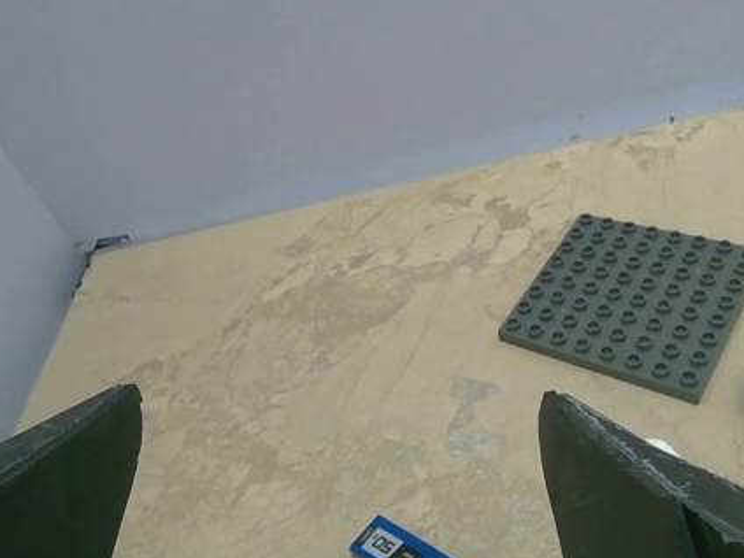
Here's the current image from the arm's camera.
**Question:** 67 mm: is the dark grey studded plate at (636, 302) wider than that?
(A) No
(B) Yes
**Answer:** B

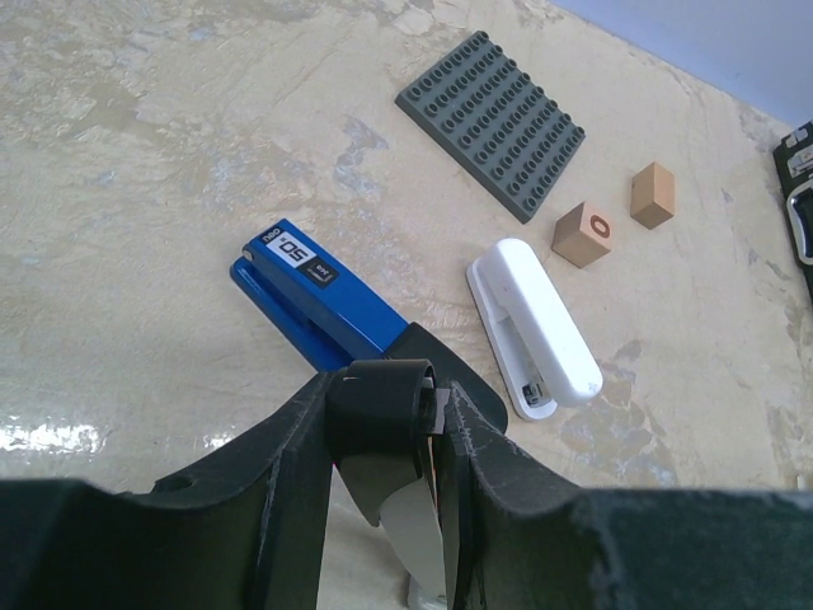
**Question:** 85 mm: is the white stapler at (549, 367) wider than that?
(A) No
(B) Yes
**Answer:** A

